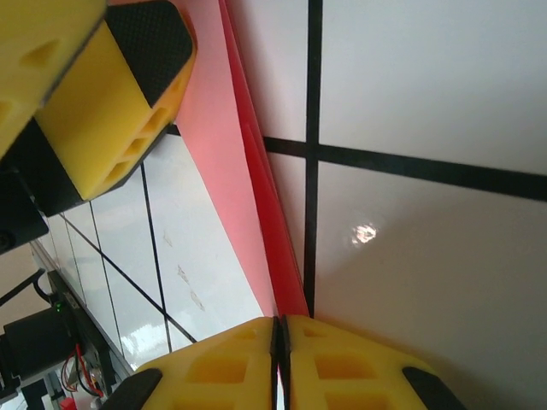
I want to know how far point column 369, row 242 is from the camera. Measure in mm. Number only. 75
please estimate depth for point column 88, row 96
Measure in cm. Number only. 9.6
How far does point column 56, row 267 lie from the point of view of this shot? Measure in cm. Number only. 44.4
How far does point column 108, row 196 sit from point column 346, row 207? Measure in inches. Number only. 6.8
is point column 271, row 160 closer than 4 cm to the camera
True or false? false
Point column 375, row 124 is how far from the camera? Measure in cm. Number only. 6.6
